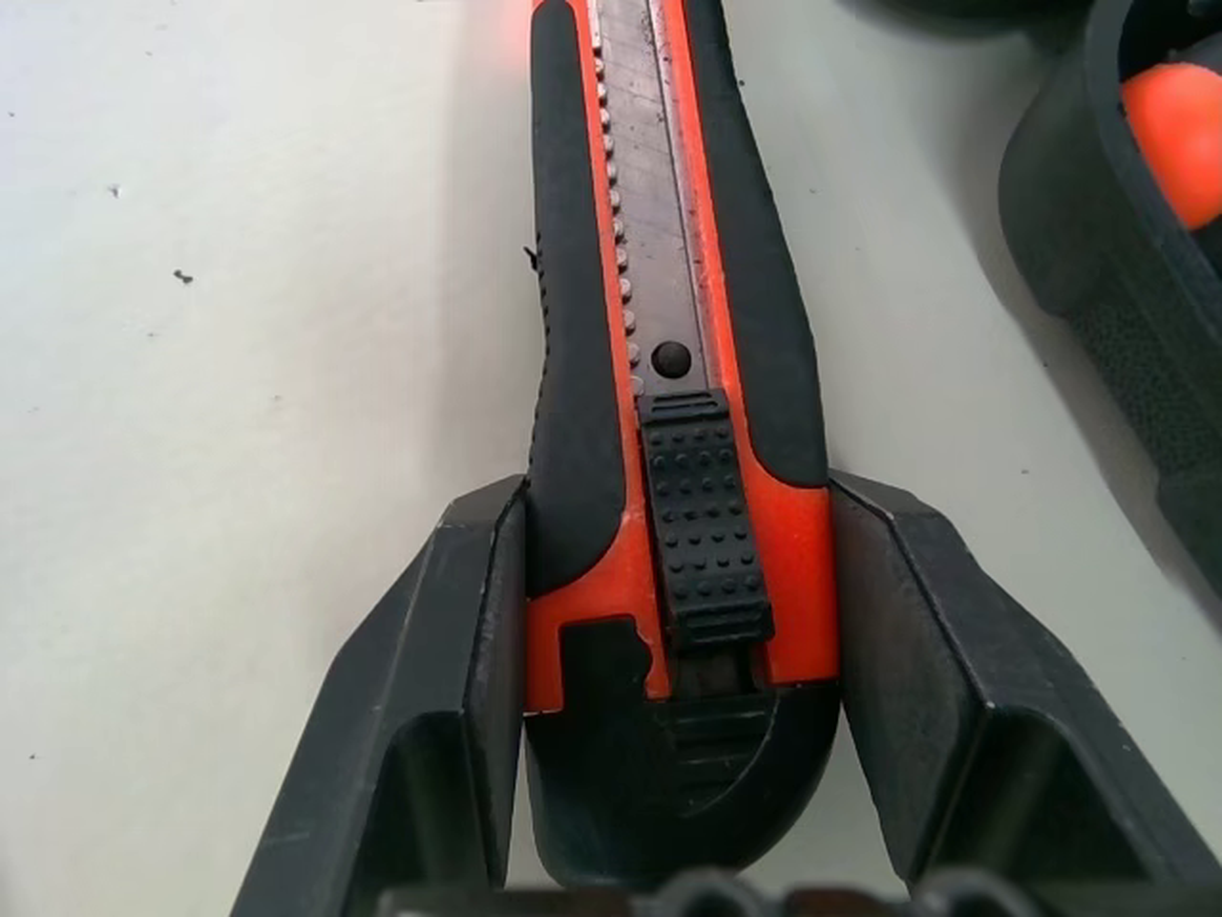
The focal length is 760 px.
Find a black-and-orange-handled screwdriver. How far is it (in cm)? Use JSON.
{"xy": [684, 698], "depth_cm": 8.3}
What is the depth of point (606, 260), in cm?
9.9
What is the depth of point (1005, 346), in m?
0.116
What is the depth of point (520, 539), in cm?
8.4
